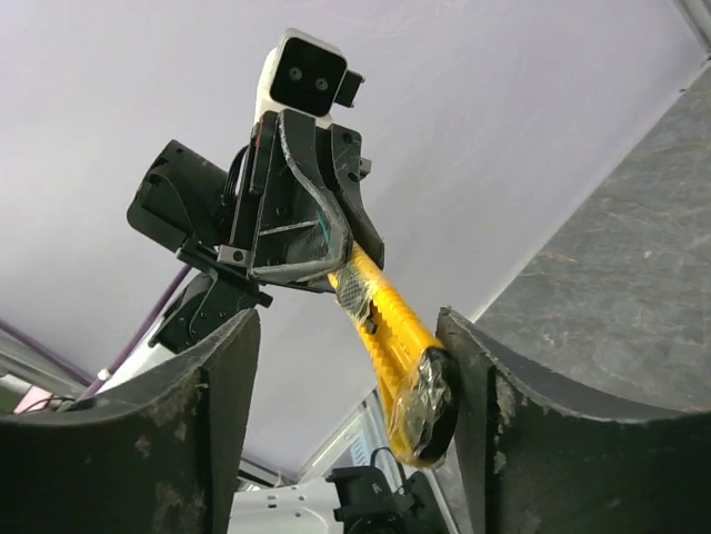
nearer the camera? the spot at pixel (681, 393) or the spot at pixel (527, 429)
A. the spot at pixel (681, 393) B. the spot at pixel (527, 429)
B.
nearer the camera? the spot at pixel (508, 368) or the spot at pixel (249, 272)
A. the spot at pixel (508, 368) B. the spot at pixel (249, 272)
A.
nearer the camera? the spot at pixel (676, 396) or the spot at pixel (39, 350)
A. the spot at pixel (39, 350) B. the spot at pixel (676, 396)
B.
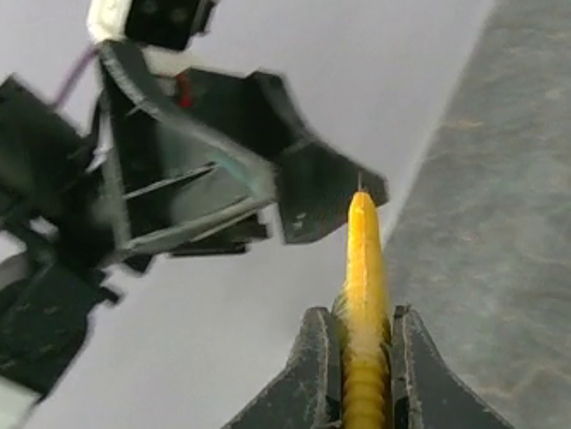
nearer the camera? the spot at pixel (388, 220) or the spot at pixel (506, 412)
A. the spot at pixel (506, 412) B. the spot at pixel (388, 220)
A.
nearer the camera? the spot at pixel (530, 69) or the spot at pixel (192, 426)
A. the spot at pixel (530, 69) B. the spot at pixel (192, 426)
A.
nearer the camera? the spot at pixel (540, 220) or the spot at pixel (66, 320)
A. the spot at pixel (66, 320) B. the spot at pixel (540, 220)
A.
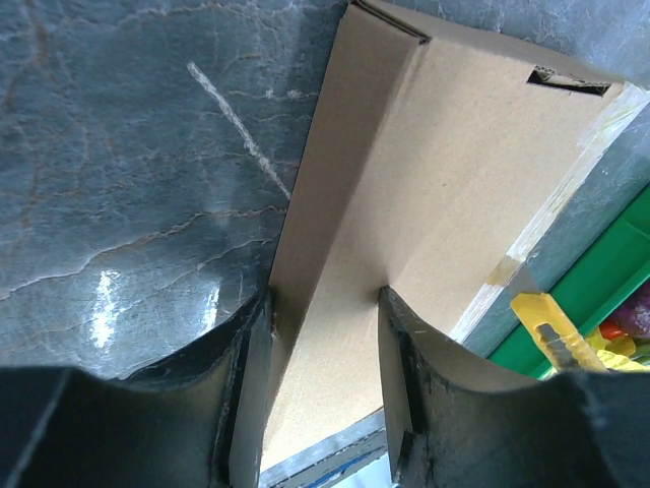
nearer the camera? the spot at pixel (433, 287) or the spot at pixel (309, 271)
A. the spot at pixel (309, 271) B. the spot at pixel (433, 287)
A.
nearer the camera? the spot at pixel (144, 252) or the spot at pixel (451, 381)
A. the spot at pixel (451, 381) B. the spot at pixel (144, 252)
A.
